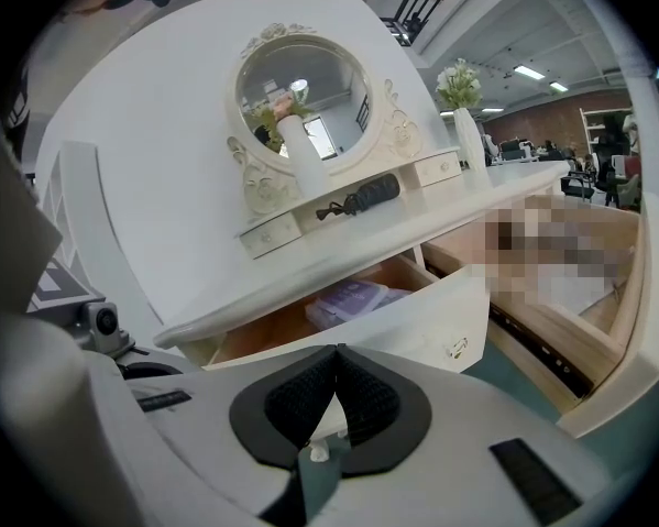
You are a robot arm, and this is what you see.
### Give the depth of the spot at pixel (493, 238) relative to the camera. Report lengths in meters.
Approximately 0.227 m.

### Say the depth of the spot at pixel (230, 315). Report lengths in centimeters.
Approximately 17.5 cm.

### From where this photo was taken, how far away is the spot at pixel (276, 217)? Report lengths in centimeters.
Approximately 42.6 cm.

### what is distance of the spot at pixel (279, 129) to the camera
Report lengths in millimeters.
Approximately 377 mm.

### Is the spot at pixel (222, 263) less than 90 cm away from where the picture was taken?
Yes.

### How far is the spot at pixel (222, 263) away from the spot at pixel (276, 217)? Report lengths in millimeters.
Approximately 330 mm.

